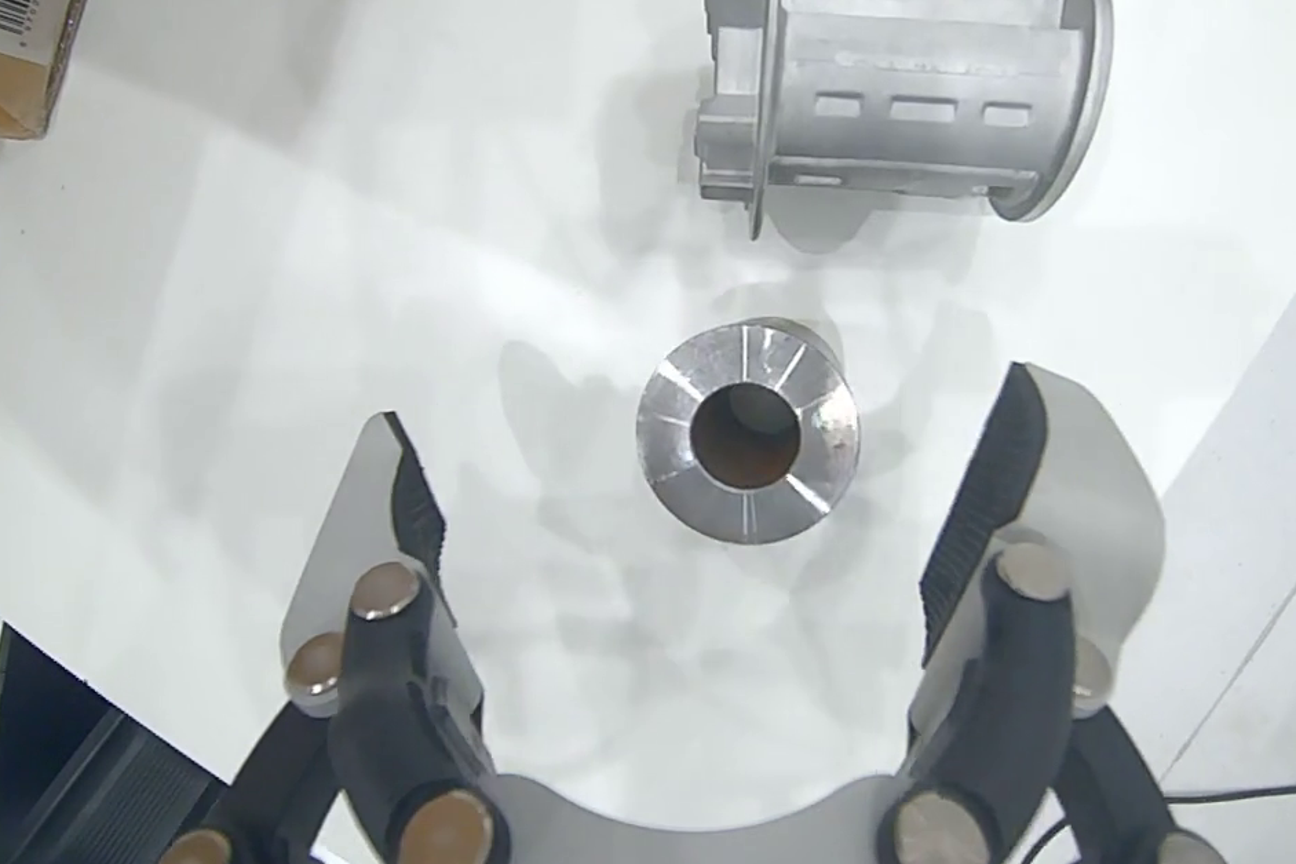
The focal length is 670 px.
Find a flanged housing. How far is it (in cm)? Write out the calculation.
Position in the image: (911, 88)
Endpoints: (711, 60), (1106, 78)
Apparent size = √((1106 - 711)² + (78 - 60)²) = 395 px
Physical size ≈ 6.2 cm
Depth = focal length · physical size / apparent size = 670 · 6.2 / 395 = 10.5 cm
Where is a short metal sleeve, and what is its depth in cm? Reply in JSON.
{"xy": [749, 449], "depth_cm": 12.1}
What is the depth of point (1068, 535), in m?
0.08
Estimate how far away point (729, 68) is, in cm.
10.8
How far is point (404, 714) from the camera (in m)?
0.07
